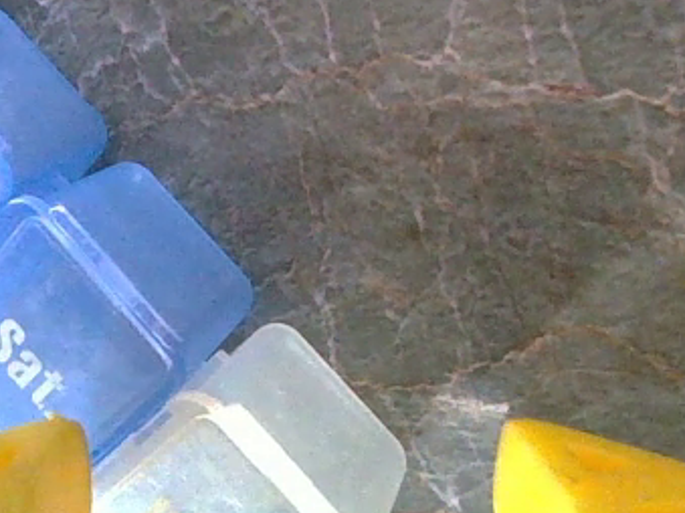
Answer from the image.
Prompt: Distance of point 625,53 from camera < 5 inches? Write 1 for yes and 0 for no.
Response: 1

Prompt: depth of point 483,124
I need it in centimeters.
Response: about 8.9 centimeters

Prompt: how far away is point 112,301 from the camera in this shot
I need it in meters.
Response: about 0.087 meters

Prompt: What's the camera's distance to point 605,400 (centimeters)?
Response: about 9.7 centimeters

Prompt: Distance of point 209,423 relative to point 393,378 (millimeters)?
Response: about 28 millimeters

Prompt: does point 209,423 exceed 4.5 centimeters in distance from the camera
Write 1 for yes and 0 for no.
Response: 1

